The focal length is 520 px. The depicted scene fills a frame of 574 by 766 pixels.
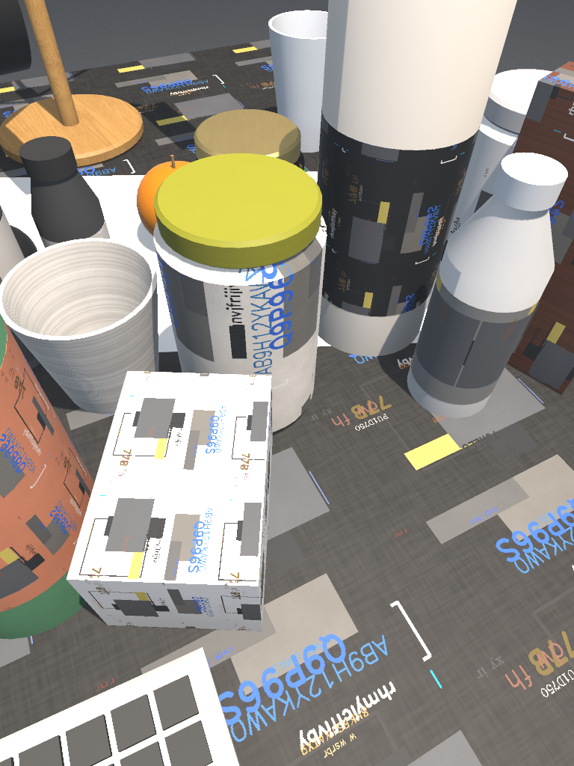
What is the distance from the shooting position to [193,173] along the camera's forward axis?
260 mm

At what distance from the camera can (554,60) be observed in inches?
94.84

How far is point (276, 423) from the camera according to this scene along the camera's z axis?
0.329 metres

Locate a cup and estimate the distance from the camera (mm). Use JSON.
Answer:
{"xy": [300, 70], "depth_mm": 504}

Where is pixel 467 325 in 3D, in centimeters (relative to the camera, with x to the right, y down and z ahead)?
(10.0, -3.2, 28.9)

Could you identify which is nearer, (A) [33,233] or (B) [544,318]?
(B) [544,318]

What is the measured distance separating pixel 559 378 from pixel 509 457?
0.237 ft

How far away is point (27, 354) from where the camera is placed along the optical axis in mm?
356

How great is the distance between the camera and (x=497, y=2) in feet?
0.733

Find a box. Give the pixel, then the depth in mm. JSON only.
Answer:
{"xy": [181, 504], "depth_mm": 234}

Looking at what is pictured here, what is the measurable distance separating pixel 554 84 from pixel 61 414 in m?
0.342

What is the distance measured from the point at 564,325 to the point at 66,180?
0.323 meters

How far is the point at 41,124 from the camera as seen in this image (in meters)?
0.578

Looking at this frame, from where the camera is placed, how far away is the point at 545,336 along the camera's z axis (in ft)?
1.137

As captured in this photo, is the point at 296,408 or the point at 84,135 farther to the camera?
the point at 84,135

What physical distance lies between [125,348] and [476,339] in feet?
0.653

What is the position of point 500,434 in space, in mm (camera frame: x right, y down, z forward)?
(140, 34, 343)

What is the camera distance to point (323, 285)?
358 mm

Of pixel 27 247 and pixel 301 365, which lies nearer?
pixel 301 365
